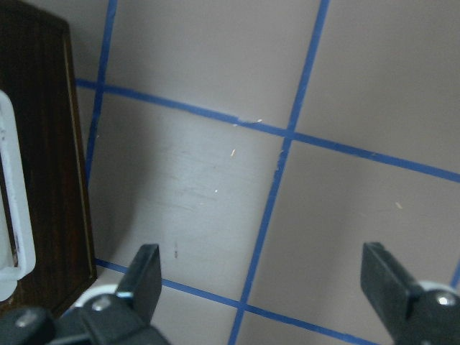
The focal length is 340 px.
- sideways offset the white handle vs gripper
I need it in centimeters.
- Looks like 19.3 cm to the left.
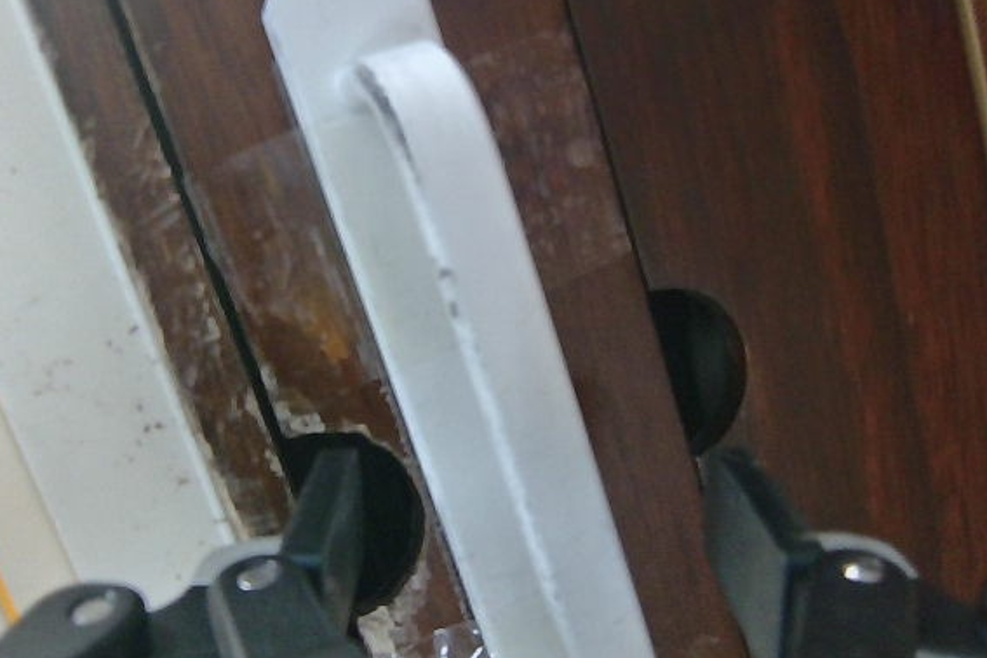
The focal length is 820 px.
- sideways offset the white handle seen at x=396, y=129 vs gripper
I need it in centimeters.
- Looks like 2.2 cm to the left.
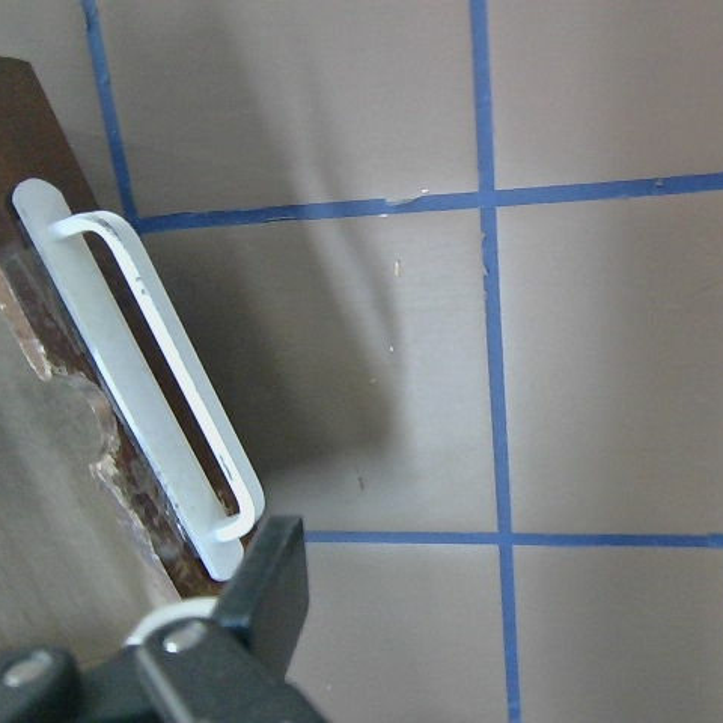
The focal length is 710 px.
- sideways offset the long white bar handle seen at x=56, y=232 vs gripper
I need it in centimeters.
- Looks like 19.0 cm to the left.
